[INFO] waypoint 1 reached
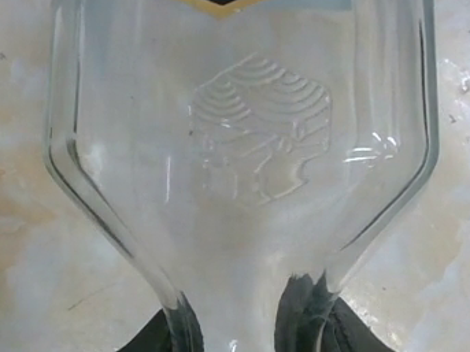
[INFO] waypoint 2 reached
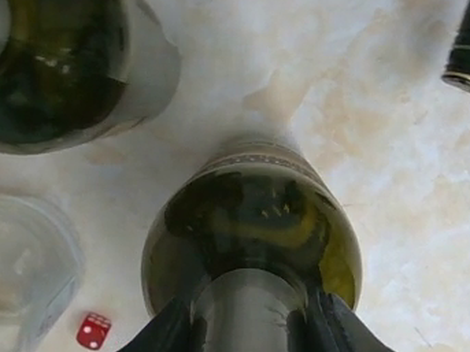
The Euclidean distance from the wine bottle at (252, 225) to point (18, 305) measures 16.9 cm.
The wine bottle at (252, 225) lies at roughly 16.7 cm from the camera.
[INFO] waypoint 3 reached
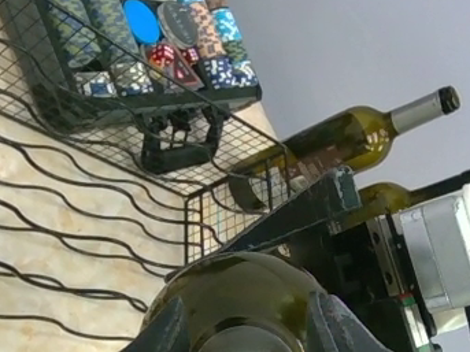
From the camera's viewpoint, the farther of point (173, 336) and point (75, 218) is point (75, 218).
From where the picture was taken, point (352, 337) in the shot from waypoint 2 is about 11.0 cm away.
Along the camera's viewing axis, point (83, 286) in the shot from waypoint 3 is 54.0 cm out.
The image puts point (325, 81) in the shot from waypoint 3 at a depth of 92.2 cm.
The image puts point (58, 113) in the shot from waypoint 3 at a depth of 55.4 cm.
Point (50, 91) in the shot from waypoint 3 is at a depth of 55.4 cm.
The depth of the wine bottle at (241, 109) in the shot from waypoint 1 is 10.1 cm.
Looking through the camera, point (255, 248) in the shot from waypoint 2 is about 16.2 cm away.
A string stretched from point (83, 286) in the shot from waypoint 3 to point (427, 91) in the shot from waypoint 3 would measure 55.9 cm.
